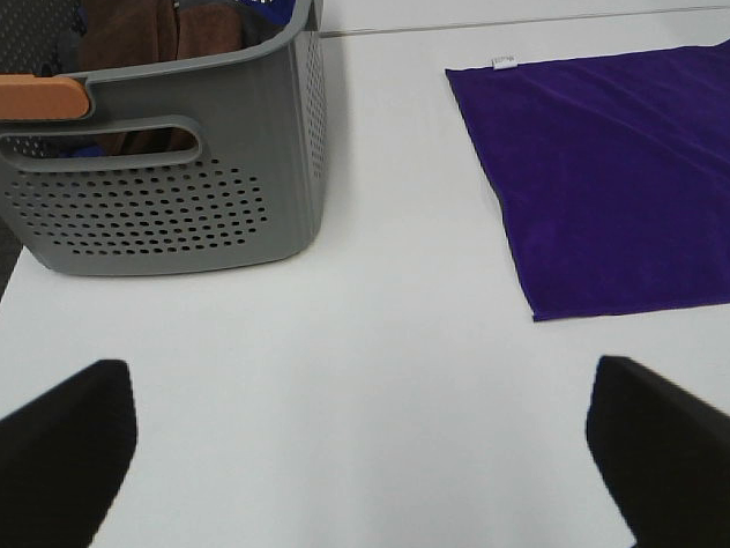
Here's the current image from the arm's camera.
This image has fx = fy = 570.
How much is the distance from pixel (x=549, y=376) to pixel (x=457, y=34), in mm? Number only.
445
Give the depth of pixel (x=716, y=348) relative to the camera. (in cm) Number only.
39.5
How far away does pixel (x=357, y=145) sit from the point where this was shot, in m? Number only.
0.547
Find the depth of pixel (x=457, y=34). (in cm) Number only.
66.3
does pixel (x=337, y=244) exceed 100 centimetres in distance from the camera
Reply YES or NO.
NO
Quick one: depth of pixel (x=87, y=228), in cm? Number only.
40.4
